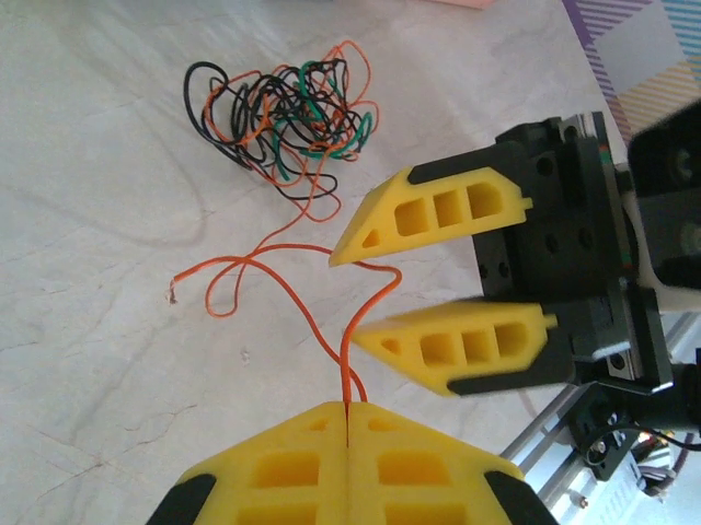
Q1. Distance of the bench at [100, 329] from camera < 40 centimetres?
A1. Yes

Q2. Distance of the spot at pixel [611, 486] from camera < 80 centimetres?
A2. Yes

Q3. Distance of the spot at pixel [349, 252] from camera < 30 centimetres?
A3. Yes

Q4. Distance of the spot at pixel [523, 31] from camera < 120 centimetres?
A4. Yes

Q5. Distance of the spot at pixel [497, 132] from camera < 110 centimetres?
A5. Yes

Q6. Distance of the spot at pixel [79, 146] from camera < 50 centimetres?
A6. Yes

